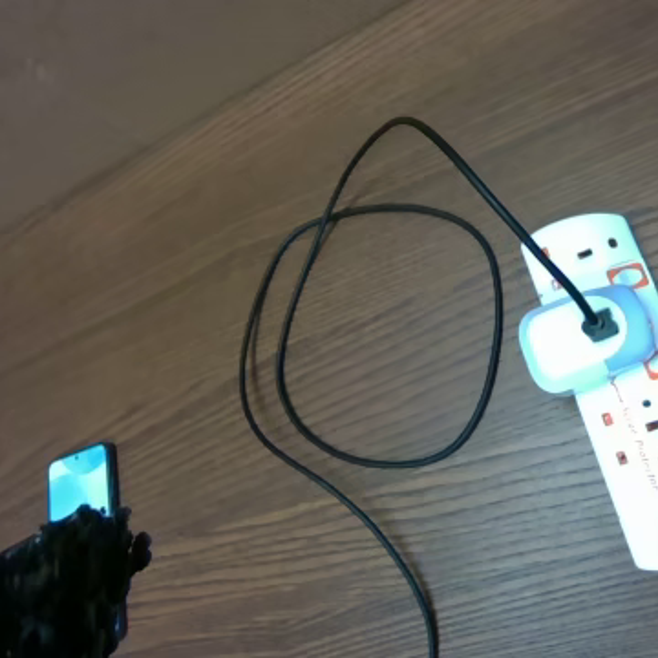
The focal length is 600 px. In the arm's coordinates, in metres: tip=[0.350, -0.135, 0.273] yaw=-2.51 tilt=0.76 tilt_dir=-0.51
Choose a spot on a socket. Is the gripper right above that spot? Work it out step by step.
Socket: at (642, 430)
Going straight down, the gripper lands at: (597, 496)
Offset right in the picture ≈ 0.029 m
Offset up in the picture ≈ 0.036 m
Picture right, in the arm's axes = (cos(yaw), sin(yaw)) = (cos(-2.51), sin(-2.51)) = (-0.807, -0.590)
Picture up, in the arm's axes = (-sin(yaw), cos(yaw)) = (0.590, -0.807)
Move = offset right · picture right + offset up · picture up = 0.029 · (-0.807, -0.590) + 0.036 · (0.590, -0.807) = (-0.002, -0.046) m
Target = tip + move = (0.350, -0.135) + (-0.002, -0.046) = (0.348, -0.181) m
Distance to move = √((-0.002)² + (-0.046)²) = 0.046 m
Lined up (within 0.02 m)? 0.046 ≥ 0.02, so no
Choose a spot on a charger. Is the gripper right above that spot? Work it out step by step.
Charger: at (569, 344)
Going straight down, the gripper lands at: (597, 496)
Offset right in the picture ≈ -0.005 m
Offset up in the picture ≈ 0.080 m
Picture right, in the arm's axes = (cos(yaw), sin(yaw)) = (cos(-2.51), sin(-2.51)) = (-0.807, -0.590)
Picture up, in the arm's axes = (-sin(yaw), cos(yaw)) = (0.590, -0.807)
Move = offset right · picture right + offset up · picture up = -0.005 · (-0.807, -0.590) + 0.080 · (0.590, -0.807) = (0.051, -0.062) m
Target = tip + move = (0.350, -0.135) + (0.051, -0.062) = (0.401, -0.197) m
Distance to move = √(0.051² + (-0.062)²) = 0.080 m
Lined up (within 0.02 m)? 0.080 ≥ 0.02, so no
